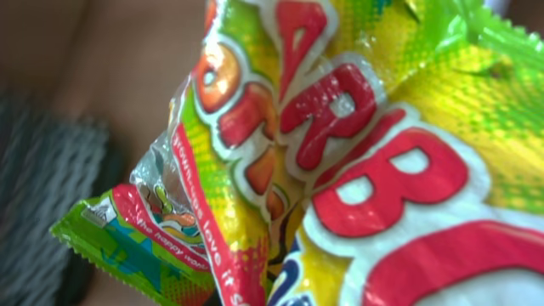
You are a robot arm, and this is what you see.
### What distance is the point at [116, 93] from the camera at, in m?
0.532 metres

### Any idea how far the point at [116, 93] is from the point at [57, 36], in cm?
31.5 centimetres

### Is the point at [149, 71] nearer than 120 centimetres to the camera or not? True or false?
True

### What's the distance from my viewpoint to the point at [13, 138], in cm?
35.1 centimetres

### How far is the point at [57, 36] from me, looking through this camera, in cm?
67.3 centimetres

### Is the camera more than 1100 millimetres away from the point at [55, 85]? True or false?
False

